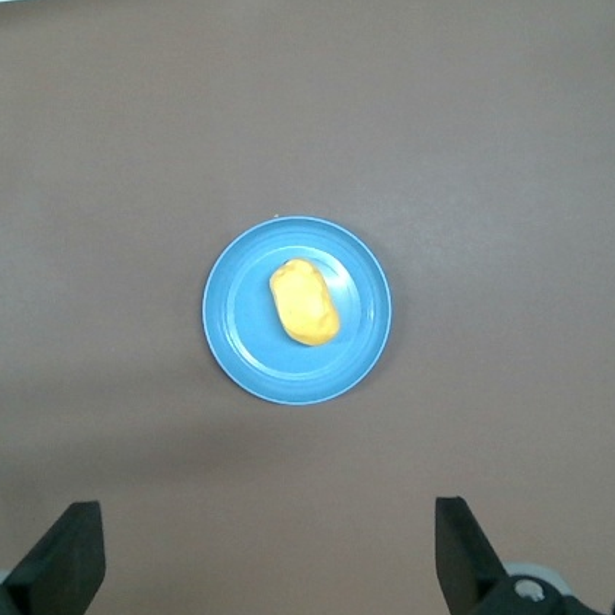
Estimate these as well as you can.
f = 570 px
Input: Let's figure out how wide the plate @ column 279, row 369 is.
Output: 19.8 cm
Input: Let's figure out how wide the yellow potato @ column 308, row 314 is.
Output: 5.4 cm
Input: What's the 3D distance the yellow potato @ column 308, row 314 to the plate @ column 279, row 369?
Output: 8.1 cm
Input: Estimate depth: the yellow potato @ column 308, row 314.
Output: 56.2 cm
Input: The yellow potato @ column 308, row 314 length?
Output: 8.9 cm
